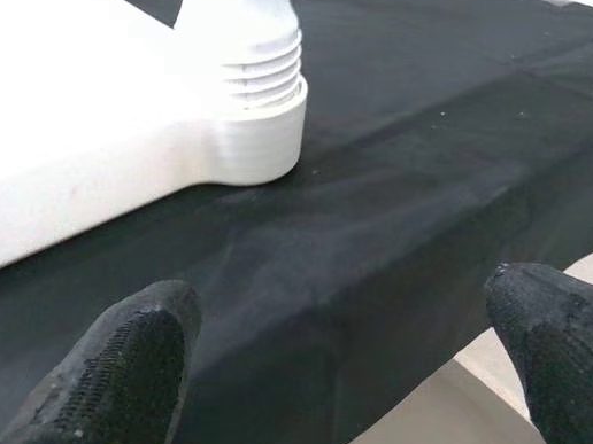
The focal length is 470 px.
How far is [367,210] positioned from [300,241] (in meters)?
0.040

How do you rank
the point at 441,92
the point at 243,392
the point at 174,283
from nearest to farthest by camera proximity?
the point at 174,283 → the point at 243,392 → the point at 441,92

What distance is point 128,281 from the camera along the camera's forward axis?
0.182 m

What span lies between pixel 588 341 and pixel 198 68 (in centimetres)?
18.6

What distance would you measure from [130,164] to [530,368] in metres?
0.163

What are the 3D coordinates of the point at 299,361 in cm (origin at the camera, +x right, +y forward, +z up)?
(0.1, 18.3, -5.5)

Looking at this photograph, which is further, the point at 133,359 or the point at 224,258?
the point at 224,258

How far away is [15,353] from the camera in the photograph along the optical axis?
15.5 cm

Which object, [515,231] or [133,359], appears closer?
[133,359]

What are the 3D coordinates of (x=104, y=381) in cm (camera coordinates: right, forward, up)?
(-2.8, 6.7, -2.3)

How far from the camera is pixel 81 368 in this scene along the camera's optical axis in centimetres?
6.8

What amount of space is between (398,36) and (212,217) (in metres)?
0.272

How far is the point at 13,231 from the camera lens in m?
0.170

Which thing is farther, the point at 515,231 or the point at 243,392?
the point at 515,231

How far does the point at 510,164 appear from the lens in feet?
0.860

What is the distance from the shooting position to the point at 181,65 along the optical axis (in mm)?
220

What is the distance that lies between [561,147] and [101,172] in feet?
0.838

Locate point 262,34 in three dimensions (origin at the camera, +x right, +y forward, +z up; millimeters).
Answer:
(-14, 198, 77)

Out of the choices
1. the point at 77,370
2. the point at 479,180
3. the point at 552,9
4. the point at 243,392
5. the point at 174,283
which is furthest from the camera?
the point at 552,9

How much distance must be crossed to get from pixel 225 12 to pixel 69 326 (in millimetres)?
135

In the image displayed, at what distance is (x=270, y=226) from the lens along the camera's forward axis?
213mm

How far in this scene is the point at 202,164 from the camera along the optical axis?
0.704 feet

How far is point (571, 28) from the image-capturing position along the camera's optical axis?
0.443 m
